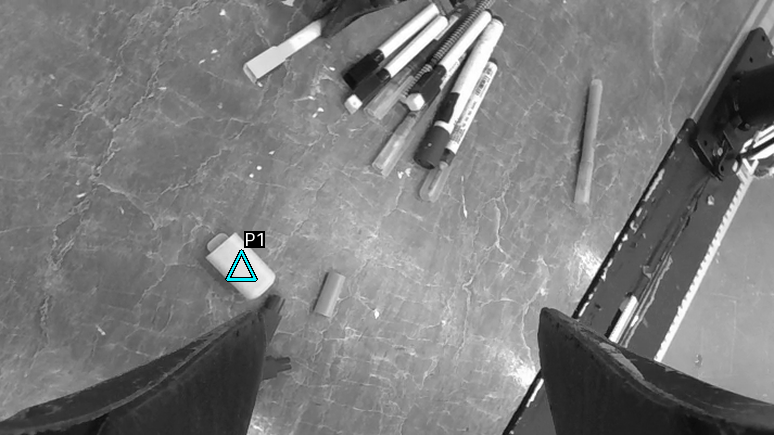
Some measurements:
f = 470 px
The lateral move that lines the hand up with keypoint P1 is 9.8 cm left.
